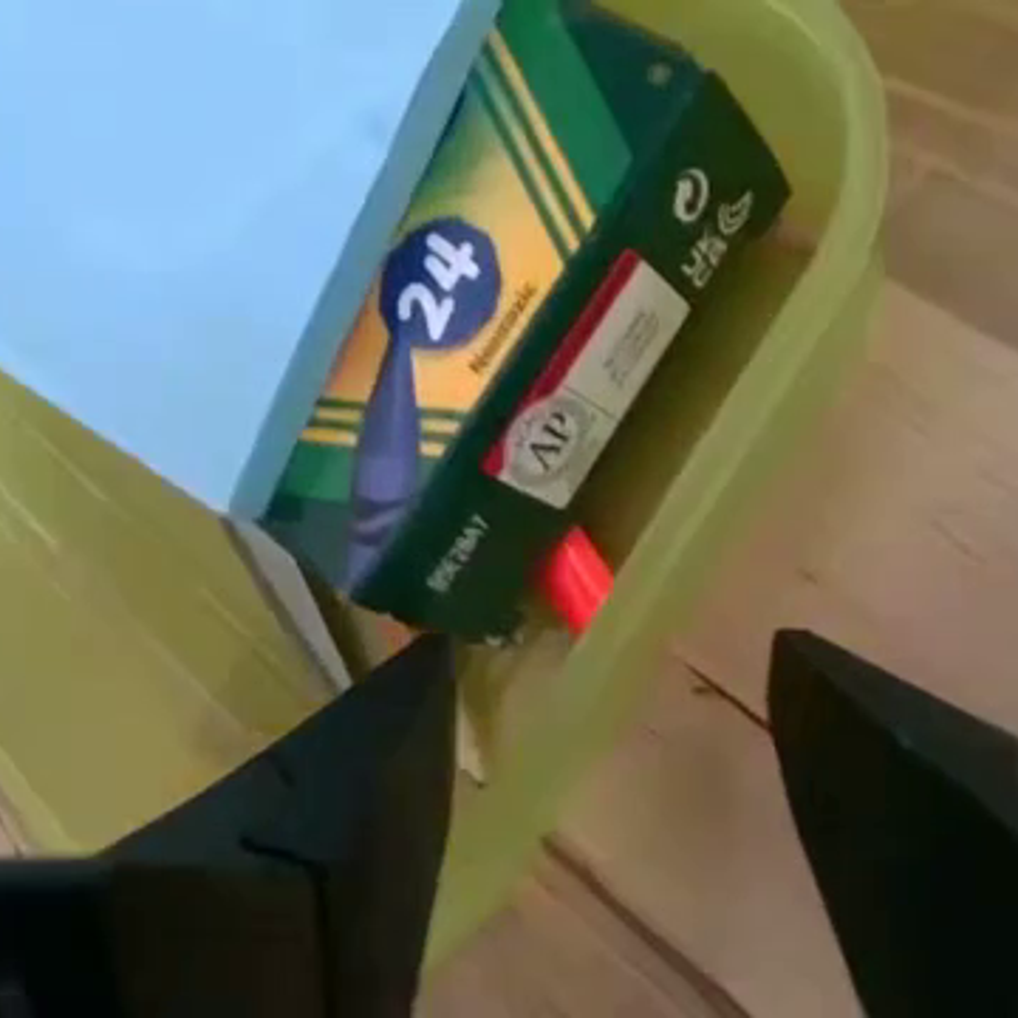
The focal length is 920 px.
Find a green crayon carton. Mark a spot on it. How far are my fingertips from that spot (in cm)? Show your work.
Where the fingertips would meet: pixel (629, 668), depth ~ 10.9 cm
Green crayon carton: pixel (600, 188), depth ~ 9.9 cm
Ahead = object depth - fingertip depth = 9.9 - 10.9 = -1.0 cm
Right of the fingertips ~ -0.4 cm
Down from the fingertips ~ -5.4 cm
Straight-line distance = sqrt(ahead**2 + right**2 + down**2) = sqrt((-1.0)**2 + (-0.4)**2 + (-5.4)**2) = 5.5 cm
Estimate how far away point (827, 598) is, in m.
0.121
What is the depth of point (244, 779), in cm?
6.9
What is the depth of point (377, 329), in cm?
10.8
